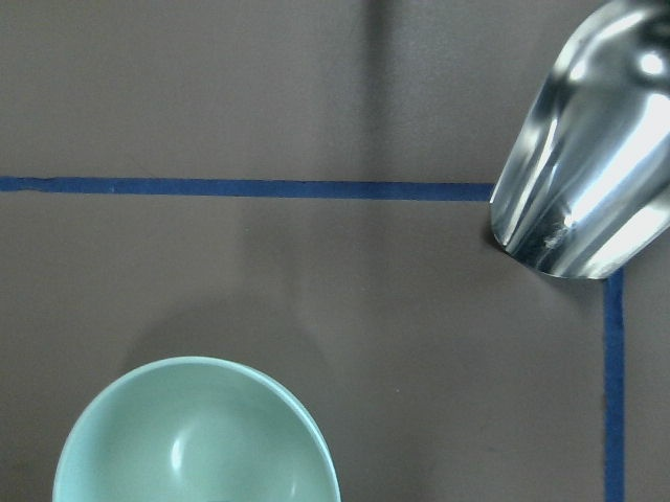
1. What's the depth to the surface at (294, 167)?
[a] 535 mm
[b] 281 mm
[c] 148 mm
b
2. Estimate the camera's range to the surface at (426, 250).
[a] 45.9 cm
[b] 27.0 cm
b
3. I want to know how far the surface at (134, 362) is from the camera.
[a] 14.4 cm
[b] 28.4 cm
b
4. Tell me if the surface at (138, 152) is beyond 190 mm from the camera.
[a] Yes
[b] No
a
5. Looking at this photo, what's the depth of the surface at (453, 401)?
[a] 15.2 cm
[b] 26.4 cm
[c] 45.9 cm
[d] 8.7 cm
b
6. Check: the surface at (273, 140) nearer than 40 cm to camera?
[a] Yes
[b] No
a
